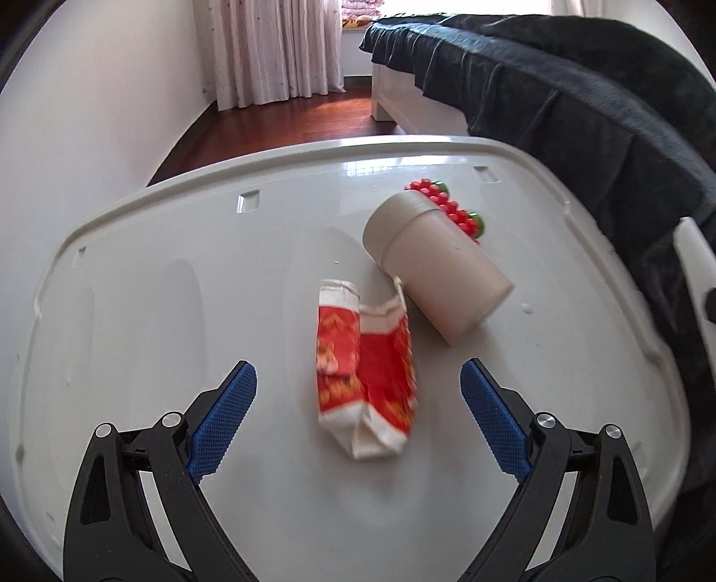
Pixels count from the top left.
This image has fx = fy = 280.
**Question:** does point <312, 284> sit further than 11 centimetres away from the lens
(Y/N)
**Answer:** Y

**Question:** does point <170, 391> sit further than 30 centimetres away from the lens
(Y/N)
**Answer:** N

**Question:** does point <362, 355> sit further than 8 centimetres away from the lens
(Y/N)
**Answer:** Y

